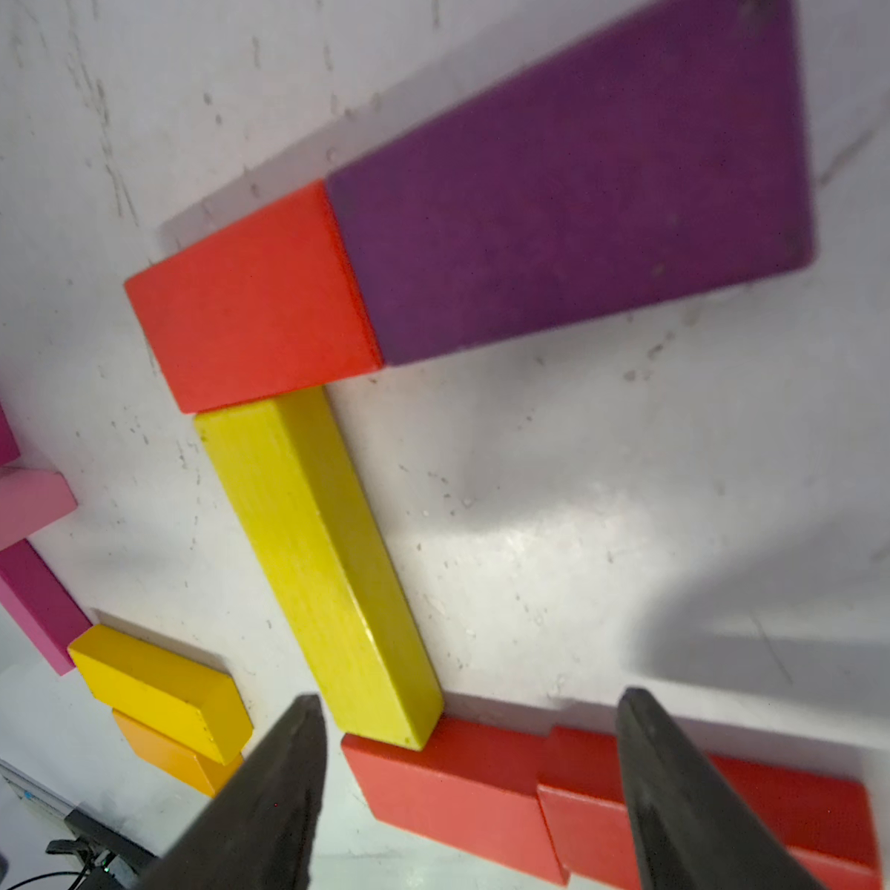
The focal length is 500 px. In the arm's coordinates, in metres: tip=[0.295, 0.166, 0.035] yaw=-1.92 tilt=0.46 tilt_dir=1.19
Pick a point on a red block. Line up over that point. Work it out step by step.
Red block: at (454, 792)
Going straight down, the gripper lands at: (517, 629)
Offset right in the image ≈ -0.008 m
Offset up in the image ≈ -0.042 m
Image right, in the arm's axes = (cos(yaw), sin(yaw)) = (cos(-1.92), sin(-1.92)) = (-0.342, -0.940)
Image up, in the arm's axes = (-sin(yaw), cos(yaw)) = (0.940, -0.342)
Move = offset right × image right + offset up × image up = -0.008 × (-0.342, -0.940) + (-0.042) × (0.940, -0.342) = (-0.037, 0.022) m
Goal = tip + move = (0.295, 0.166) + (-0.037, 0.022) = (0.258, 0.188) m
Length of the move = √((-0.037)² + 0.022²) = 0.043 m
Already lined up (within 0.02 m)? 0.043 ≥ 0.02, so no
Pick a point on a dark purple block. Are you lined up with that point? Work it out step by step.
Dark purple block: at (612, 187)
Going straight down, the gripper lands at: (517, 629)
Offset right in the image ≈ 0.014 m
Offset up in the image ≈ 0.086 m
Image right, in the arm's axes = (cos(yaw), sin(yaw)) = (cos(-1.92), sin(-1.92)) = (-0.342, -0.940)
Image up, in the arm's axes = (-sin(yaw), cos(yaw)) = (0.940, -0.342)
Move = offset right × image right + offset up × image up = 0.014 × (-0.342, -0.940) + 0.086 × (0.940, -0.342) = (0.076, -0.043) m
Goal = tip + move = (0.295, 0.166) + (0.076, -0.043) = (0.371, 0.123) m
Length of the move = √(0.076² + (-0.043)²) = 0.087 m
Lined up (within 0.02 m)? 0.087 ≥ 0.02, so no
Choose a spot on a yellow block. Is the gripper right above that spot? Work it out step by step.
Yellow block: at (276, 446)
Going straight down, the gripper lands at: (517, 629)
Offset right in the image ≈ -0.048 m
Offset up in the image ≈ 0.040 m
Image right, in the arm's axes = (cos(yaw), sin(yaw)) = (cos(-1.92), sin(-1.92)) = (-0.342, -0.940)
Image up, in the arm's axes = (-sin(yaw), cos(yaw)) = (0.940, -0.342)
Move = offset right × image right + offset up × image up = -0.048 × (-0.342, -0.940) + 0.040 × (0.940, -0.342) = (0.054, 0.031) m
Goal = tip + move = (0.295, 0.166) + (0.054, 0.031) = (0.349, 0.197) m
Length of the move = √(0.054² + 0.031²) = 0.062 m
Lined up (within 0.02 m)? 0.062 ≥ 0.02, so no
